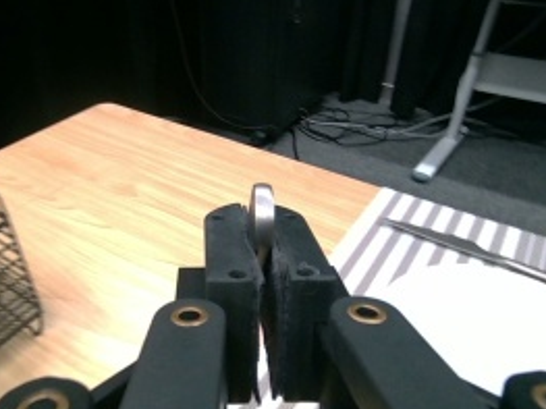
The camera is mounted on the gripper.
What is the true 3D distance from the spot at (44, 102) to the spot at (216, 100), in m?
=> 0.667 meters.
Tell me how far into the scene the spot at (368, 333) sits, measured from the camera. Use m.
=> 0.066 meters.
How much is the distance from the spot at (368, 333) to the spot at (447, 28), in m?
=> 2.159 meters.
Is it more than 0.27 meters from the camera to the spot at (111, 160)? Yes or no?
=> Yes.
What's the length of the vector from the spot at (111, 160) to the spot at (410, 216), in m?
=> 0.387 meters.
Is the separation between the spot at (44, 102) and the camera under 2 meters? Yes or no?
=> Yes.
